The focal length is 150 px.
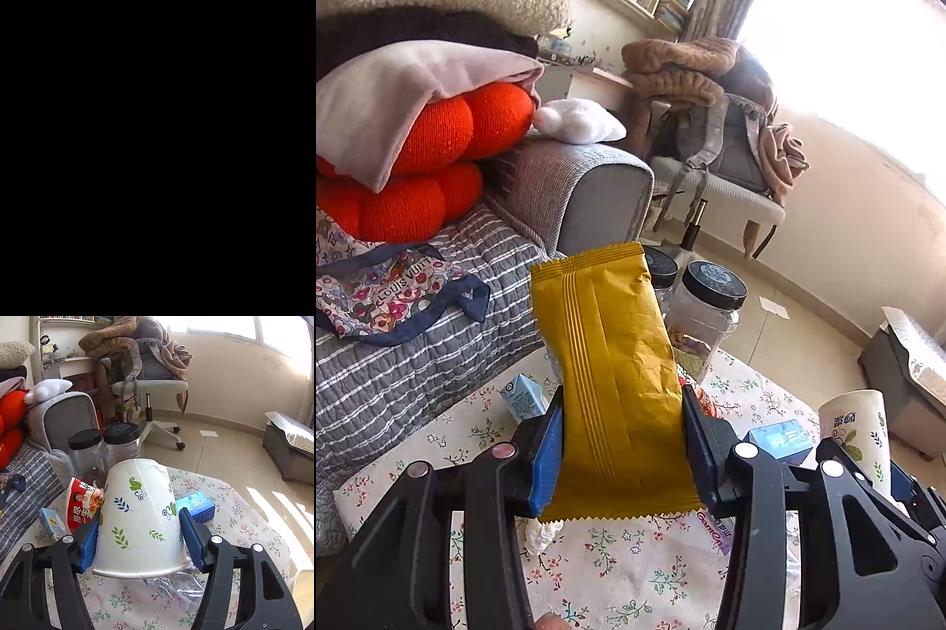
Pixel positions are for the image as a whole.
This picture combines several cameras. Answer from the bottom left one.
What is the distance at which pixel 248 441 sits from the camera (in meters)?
1.23

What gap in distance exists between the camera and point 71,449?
1.077ft

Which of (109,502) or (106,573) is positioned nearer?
(106,573)

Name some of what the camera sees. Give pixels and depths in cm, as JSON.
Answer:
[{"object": "floral-clothed table", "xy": [240, 529], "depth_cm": 30.8}, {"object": "upturned leaf-printed white paper cup", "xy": [140, 521], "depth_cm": 8.4}]

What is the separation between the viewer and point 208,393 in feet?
4.45

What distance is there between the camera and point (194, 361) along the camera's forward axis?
46.81 inches

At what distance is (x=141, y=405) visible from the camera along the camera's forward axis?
5.210 feet

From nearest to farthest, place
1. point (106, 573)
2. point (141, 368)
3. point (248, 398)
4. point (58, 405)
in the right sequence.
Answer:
point (106, 573) < point (58, 405) < point (141, 368) < point (248, 398)

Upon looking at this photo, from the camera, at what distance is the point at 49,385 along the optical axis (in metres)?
0.30

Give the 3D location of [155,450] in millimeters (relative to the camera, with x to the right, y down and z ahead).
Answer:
(-7, -163, 1063)

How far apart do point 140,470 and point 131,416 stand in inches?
61.99

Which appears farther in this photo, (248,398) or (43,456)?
(248,398)

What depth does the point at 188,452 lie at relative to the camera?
3.445 ft

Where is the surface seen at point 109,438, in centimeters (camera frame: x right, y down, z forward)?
(-10.5, -7.9, 31.9)

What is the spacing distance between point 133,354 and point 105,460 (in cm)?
84.6

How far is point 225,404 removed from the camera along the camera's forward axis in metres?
1.36

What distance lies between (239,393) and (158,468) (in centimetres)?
161.9

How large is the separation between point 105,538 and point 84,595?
0.23 meters
